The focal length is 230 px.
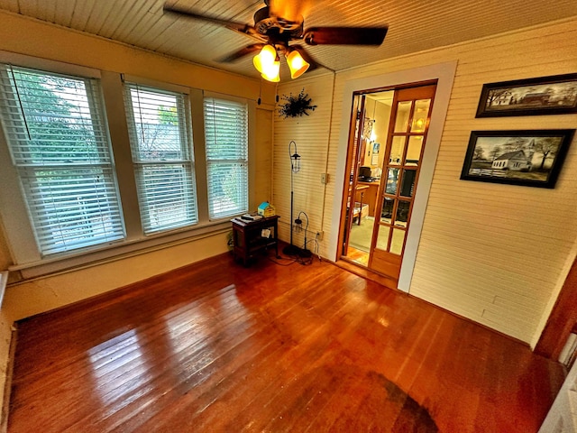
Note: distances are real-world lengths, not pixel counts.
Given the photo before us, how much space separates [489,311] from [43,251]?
161 inches

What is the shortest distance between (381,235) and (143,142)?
2931 millimetres

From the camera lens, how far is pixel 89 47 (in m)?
1.98

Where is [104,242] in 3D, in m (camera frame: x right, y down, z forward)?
(-1.90, 0.27, 2.35)

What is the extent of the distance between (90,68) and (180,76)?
0.81m

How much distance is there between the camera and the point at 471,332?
6.86ft

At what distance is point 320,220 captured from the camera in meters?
3.34

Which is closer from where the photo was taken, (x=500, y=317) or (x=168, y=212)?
(x=500, y=317)

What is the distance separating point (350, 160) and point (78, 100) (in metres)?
2.81

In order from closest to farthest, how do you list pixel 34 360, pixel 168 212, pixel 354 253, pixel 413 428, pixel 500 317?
pixel 413 428 < pixel 34 360 < pixel 500 317 < pixel 168 212 < pixel 354 253

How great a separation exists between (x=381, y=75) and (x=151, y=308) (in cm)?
336

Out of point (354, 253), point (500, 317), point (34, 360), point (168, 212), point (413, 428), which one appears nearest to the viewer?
point (413, 428)

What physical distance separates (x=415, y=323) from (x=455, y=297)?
51 centimetres

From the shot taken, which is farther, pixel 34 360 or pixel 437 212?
pixel 437 212

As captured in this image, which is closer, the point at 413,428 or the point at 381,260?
the point at 413,428

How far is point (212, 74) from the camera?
2.79 meters

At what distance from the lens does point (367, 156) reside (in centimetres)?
538

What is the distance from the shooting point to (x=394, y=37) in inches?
75.3

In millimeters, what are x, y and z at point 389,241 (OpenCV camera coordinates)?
(1218, 300, 2762)

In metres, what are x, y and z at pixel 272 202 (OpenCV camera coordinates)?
(-0.27, -0.24, 3.94)

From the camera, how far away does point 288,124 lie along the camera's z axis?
343 cm

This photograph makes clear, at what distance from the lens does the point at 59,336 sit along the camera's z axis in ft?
6.15

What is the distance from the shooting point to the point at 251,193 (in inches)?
141
